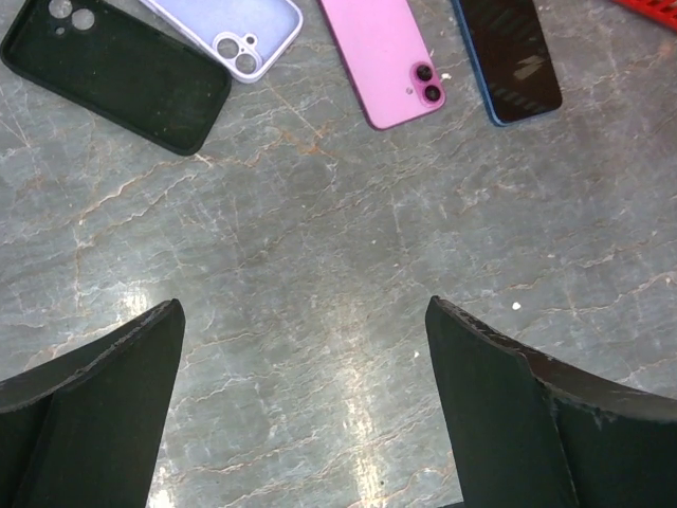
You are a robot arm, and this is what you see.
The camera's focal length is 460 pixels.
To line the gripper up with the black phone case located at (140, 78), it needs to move 12.4 centimetres to the left.
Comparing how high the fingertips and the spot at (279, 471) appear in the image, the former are higher.
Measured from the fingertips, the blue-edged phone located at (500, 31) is 35.9 centimetres away.
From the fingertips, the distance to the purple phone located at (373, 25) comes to 30.7 centimetres.
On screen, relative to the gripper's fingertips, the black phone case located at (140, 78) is higher.
